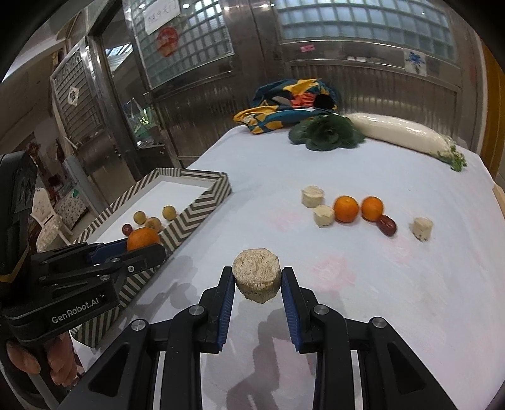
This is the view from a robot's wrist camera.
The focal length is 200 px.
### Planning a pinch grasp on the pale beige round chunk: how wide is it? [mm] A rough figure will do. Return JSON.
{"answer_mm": 27}

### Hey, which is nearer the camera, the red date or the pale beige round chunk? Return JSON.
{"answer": "pale beige round chunk"}

